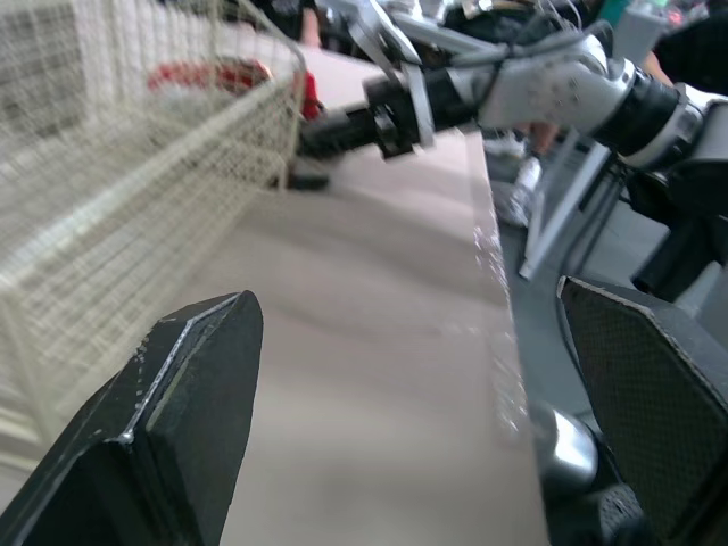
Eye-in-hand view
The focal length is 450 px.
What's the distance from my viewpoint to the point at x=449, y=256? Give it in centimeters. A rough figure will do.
37cm
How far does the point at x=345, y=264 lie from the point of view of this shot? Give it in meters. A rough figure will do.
0.33m
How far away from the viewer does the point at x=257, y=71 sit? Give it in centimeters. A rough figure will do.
35cm
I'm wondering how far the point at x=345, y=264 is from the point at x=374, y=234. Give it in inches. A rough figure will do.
2in
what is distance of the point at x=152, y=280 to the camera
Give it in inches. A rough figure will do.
10in
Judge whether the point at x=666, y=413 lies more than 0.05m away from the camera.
yes
